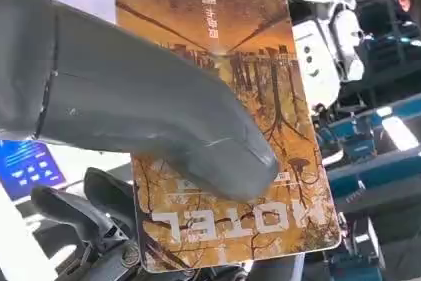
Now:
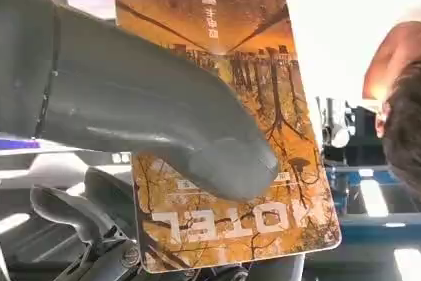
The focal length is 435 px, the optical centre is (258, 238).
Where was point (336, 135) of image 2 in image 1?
[350, 68]
